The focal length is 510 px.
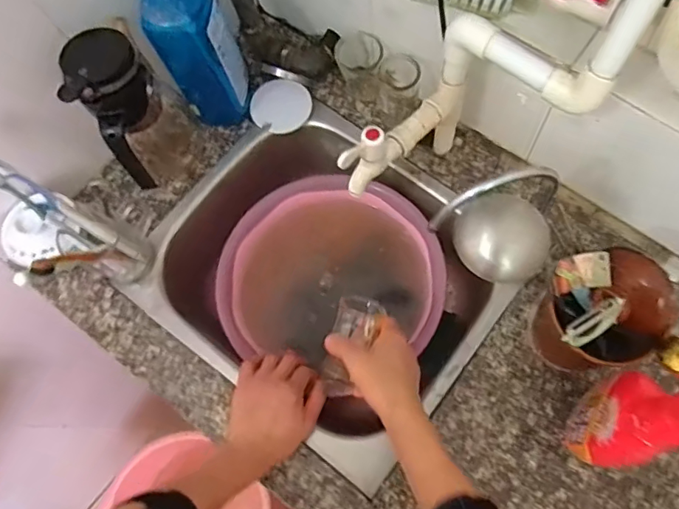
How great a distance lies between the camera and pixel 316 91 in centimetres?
75.0

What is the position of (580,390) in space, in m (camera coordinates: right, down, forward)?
(0.283, 0.159, 0.559)

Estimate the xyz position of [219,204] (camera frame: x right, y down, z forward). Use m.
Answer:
(-0.179, -0.074, 0.816)

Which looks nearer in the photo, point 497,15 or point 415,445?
point 415,445

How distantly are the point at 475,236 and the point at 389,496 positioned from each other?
32.5 centimetres

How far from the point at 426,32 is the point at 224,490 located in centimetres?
59.3

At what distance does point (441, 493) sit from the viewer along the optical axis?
38.8 cm

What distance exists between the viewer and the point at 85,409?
1037 mm

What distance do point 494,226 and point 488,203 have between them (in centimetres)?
2.0

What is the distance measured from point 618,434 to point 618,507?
0.176m

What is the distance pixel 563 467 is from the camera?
21.01 inches

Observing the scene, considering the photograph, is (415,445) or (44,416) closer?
(415,445)

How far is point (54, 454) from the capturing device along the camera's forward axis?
1014 mm

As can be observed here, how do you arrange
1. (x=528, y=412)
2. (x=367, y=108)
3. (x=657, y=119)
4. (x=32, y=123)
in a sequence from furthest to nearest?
(x=367, y=108) → (x=32, y=123) → (x=528, y=412) → (x=657, y=119)

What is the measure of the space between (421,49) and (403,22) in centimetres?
4.2

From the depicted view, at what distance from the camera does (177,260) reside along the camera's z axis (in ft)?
2.693

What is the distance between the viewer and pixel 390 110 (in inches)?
27.57

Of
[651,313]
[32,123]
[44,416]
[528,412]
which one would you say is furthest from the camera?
[44,416]

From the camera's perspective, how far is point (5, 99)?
607mm

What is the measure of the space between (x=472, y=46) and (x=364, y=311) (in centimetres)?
29.8

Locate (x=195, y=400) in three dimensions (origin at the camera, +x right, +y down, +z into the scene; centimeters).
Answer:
(-16.7, 17.4, 61.4)

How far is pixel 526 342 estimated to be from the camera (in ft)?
1.935

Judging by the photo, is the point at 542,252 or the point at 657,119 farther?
the point at 657,119
